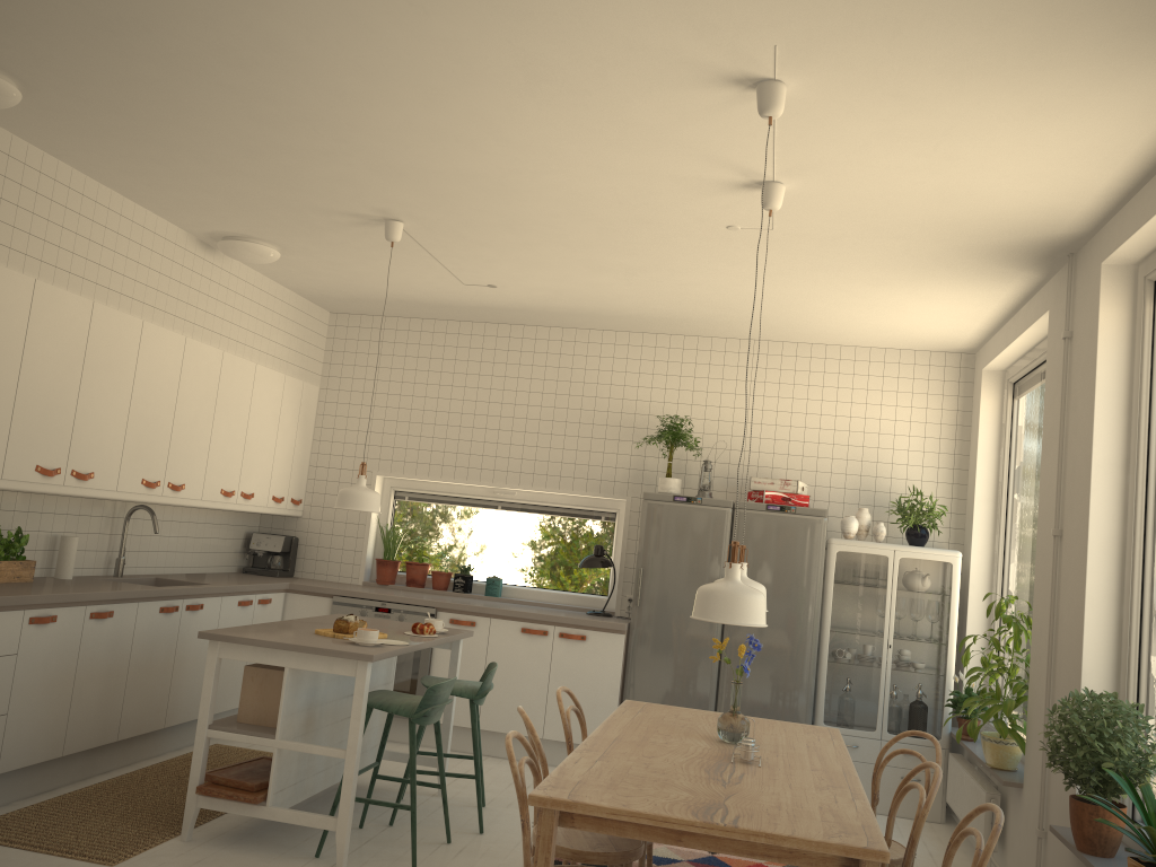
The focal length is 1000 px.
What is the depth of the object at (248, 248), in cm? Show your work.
Edge pixels: (217, 242), (278, 259)
Real size: about 36.8 cm
Size in pixels = sqrt((278 - 217)^2 + (259 - 242)^2) = 63 px
Depth = focal length * real size / size in pixels = 1000 * 36.8 / 63 = 584.1 cm
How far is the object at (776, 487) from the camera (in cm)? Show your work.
Edge pixels: (750, 483), (807, 488)
Real size: about 36.9 cm
Size in pixels = sqrt((807 - 750)^2 + (488 - 483)^2) = 57 px
Depth = focal length * real size / size in pixels = 1000 * 36.9 / 57 = 647.4 cm
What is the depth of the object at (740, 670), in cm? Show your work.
Edge pixels: (747, 635), (733, 744)
Real size: about 39.7 cm
Size in pixels = sqrt((747 - 733)^2 + (744 - 635)^2) = 110 px
Depth = focal length * real size / size in pixels = 1000 * 39.7 / 110 = 360.9 cm
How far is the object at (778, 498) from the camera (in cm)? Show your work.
Edge pixels: (747, 495), (809, 501)
Real size: about 40.2 cm
Size in pixels = sqrt((809 - 747)^2 + (501 - 495)^2) = 62 px
Depth = focal length * real size / size in pixels = 1000 * 40.2 / 62 = 648.4 cm
